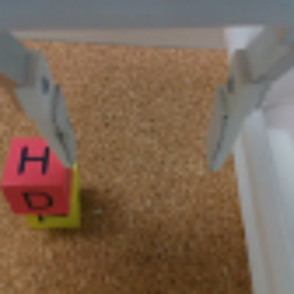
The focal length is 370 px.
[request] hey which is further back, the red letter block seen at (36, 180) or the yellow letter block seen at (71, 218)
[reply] the yellow letter block
